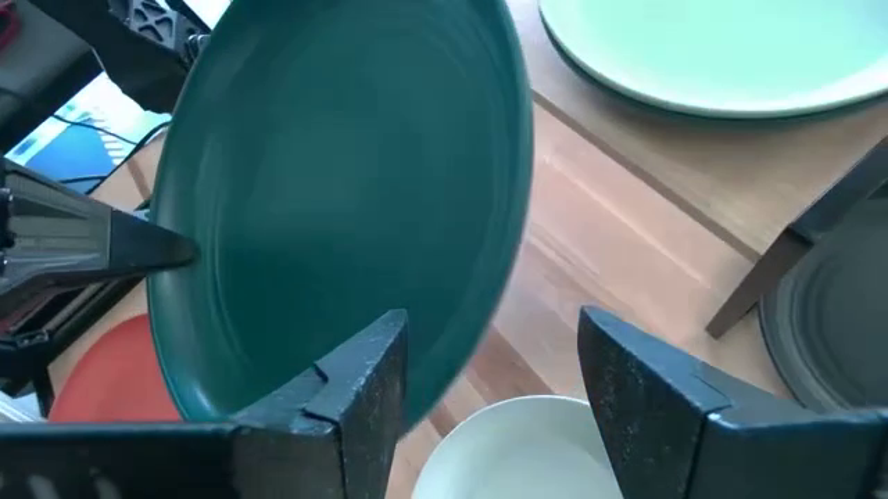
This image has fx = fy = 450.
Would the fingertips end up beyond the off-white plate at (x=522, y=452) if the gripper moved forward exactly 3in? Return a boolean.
false

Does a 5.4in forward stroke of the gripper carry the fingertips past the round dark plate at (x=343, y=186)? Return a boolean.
true

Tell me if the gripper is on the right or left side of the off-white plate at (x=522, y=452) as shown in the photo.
left

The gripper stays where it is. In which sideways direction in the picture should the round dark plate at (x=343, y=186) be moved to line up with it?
right

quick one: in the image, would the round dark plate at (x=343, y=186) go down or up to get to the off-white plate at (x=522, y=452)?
down

